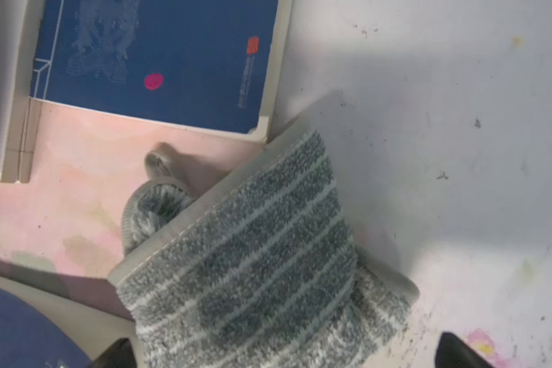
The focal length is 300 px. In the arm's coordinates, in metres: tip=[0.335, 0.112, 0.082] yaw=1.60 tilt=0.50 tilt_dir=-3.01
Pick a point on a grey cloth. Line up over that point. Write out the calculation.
Grey cloth: pixel (243, 269)
Where the gripper would land: (277, 309)
Gap right in the image ≈ -0.014 m
Gap up in the image ≈ 0.014 m
Image right, in the arm's axes = (cos(yaw), sin(yaw)) = (cos(1.60), sin(1.60)) = (-0.029, 1.000)
Image up, in the arm's axes = (-sin(yaw), cos(yaw)) = (-1.000, -0.029)
Move = gap right × image right + gap up × image up = -0.014 × (-0.029, 1.000) + 0.014 × (-1.000, -0.029) = (-0.014, -0.014) m
Goal = tip + move = (0.335, 0.112) + (-0.014, -0.014) = (0.321, 0.098) m
Distance to move = √((-0.014)² + (-0.014)²) = 0.01980 m
Already lined up (within 0.02 m)? 0.01980 < 0.02, so yes
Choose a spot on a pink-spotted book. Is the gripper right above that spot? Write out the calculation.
Pink-spotted book: pixel (168, 12)
Where the gripper would land: (277, 309)
Gap right in the image ≈ -0.058 m
Gap up in the image ≈ 0.128 m
Image right, in the arm's axes = (cos(yaw), sin(yaw)) = (cos(1.60), sin(1.60)) = (-0.029, 1.000)
Image up, in the arm's axes = (-sin(yaw), cos(yaw)) = (-1.000, -0.029)
Move = gap right × image right + gap up × image up = -0.058 × (-0.029, 1.000) + 0.128 × (-1.000, -0.029) = (-0.126, -0.062) m
Goal = tip + move = (0.335, 0.112) + (-0.126, -0.062) = (0.209, 0.050) m
Distance to move = √((-0.126)² + (-0.062)²) = 0.140 m
Lined up (within 0.02 m)? 0.140 ≥ 0.02, so no
